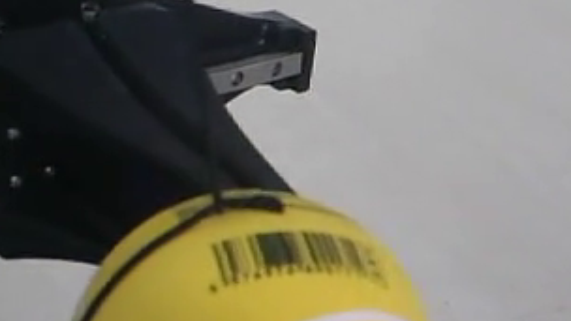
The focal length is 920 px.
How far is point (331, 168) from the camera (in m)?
0.568
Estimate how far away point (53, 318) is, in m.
0.452
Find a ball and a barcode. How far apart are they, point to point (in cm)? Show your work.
Ball: pixel (245, 306), depth ≈ 11.4 cm
Barcode: pixel (258, 256), depth ≈ 12.1 cm
Offset across the image ≈ 0.6 cm
Depth offset = 12.1 - 11.4 = 0.7 cm
Total distance = √(offset across the image² + depth offset²) = √(0.6² + 0.7²) = 0.9 cm
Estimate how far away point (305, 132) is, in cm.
60.8
